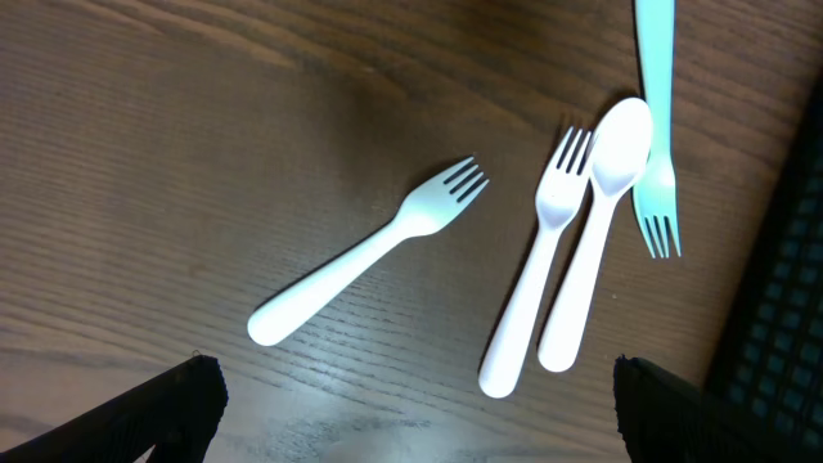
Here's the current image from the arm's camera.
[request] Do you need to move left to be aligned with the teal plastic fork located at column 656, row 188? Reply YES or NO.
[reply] NO.
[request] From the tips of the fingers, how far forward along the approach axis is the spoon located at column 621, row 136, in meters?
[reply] Approx. 0.160 meters.
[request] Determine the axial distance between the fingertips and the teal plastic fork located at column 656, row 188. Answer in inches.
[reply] Approx. 6.1 inches.
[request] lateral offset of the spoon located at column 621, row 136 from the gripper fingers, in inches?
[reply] Right 4.6 inches.
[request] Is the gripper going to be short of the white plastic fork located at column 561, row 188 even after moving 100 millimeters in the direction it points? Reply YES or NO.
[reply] YES.
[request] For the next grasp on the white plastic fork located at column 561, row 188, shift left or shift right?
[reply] Right.
